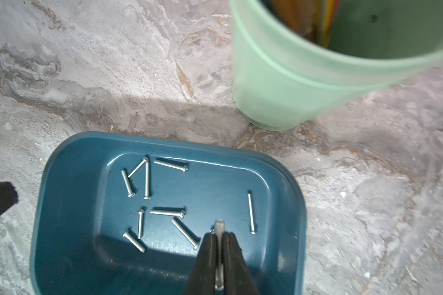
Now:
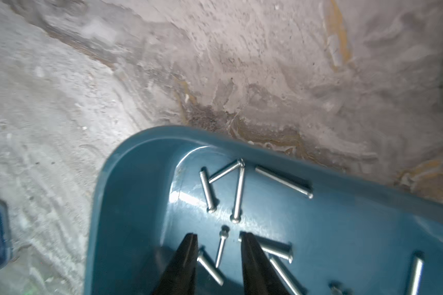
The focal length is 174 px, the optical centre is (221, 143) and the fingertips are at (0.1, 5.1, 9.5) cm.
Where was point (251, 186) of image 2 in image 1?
[155, 174]
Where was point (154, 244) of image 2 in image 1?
[93, 235]
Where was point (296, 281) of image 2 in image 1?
[190, 231]
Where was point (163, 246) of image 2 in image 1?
[100, 235]
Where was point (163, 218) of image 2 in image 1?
[98, 213]
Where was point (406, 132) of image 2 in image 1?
[227, 126]
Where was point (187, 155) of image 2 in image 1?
[112, 162]
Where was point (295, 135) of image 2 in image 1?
[175, 138]
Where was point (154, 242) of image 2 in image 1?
[93, 233]
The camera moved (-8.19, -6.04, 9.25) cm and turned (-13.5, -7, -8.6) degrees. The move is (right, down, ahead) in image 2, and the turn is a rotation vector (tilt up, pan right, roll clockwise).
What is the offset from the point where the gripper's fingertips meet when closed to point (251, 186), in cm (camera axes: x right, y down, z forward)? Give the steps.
Match in image 1: (155, 174)
Lens distortion: small
Without the rotation = (155, 174) rotated by (13.5, 7, 8.6) degrees = (178, 124)
Disparity in x = 178 - 251 = -73 px
Pixels from centre = 178 - 221 = -43 px
Depth = (focal length * move right - pixels from centre * move ahead) / disparity = (174 * (-8.19) - (-43) * 9.25) / (-73) = (-1425.06 - (-397.75)) / (-73) = -1027.31 / (-73) = 14.1 cm
Right of the camera ~ 2.5 cm
Down from the camera ~ 3.3 cm
From the fingertips = (right, down, depth) - fingertips = (2.5, 3.3, 14.1) - (0.1, 5.1, 9.5) = (2.4, -1.8, 4.6) cm
Would the fingertips close on that exact spot? no
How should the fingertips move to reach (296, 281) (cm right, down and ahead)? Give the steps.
Match in image 1: (190, 231)
Lens distortion: small
Without the rotation = (190, 231) rotated by (13.5, 7, 8.6) degrees = (205, 180)
Disparity in y = 180 - 281 = -101 px
Pixels from centre = 180 - 143 = 37 px
Depth = (focal length * move down - pixels from centre * move ahead) / disparity = (174 * (-6.04) - 37 * 9.25) / (-101) = (-1050.96 - 342.25) / (-101) = -1393.21 / (-101) = 13.8 cm
Right of the camera ~ 6.0 cm
Down from the camera ~ 10.3 cm
From the fingertips = (right, down, depth) - fingertips = (6.0, 10.3, 13.8) - (0.1, 5.1, 9.5) = (5.9, 5.2, 4.3) cm
Would the fingertips close on that exact spot? no
